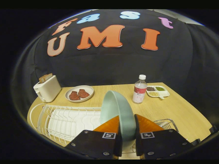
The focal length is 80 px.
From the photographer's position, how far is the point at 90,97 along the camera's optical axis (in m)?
0.463

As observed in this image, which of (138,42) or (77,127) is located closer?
(77,127)

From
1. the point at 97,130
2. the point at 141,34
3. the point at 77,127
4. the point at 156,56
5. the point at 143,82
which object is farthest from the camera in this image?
the point at 156,56

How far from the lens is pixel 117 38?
48.8 centimetres

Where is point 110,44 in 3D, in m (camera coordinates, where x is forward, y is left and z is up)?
(0.512, 0.010, 0.307)

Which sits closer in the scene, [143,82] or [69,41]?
[143,82]

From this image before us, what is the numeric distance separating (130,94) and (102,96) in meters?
0.174

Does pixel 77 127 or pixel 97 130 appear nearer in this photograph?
pixel 97 130

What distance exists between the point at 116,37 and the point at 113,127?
584 millimetres

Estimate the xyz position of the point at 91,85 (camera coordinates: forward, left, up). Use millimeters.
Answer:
(664, 149, -27)

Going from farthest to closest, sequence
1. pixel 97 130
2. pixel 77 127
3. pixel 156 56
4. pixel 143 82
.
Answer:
pixel 156 56, pixel 143 82, pixel 77 127, pixel 97 130

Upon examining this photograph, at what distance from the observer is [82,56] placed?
55.9 centimetres

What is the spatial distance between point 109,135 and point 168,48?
2.433ft

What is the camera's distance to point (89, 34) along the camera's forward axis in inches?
18.89

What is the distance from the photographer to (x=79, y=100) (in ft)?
1.360

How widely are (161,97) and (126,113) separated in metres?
0.398

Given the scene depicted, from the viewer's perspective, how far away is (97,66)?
23.35 inches

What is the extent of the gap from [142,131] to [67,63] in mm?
687

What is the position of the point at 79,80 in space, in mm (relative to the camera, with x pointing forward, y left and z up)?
(650, 255, 16)

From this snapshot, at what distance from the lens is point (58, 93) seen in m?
0.526

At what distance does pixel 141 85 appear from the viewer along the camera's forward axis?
0.330 meters

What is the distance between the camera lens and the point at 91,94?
459 mm
